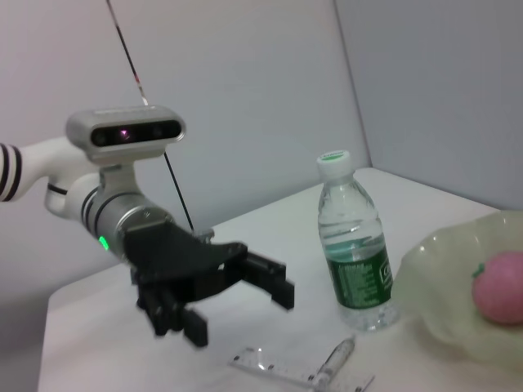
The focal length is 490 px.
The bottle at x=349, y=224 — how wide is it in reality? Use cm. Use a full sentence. The width of the bottle at x=349, y=224 is 5.7 cm.
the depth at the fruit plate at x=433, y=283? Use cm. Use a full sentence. Seen from the camera, the fruit plate at x=433, y=283 lies at a depth of 48.7 cm.
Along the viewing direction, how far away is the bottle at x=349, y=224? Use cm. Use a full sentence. In this image, the depth of the bottle at x=349, y=224 is roughly 45.5 cm.
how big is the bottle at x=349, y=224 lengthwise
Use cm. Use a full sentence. The estimate for the length of the bottle at x=349, y=224 is 18.0 cm.
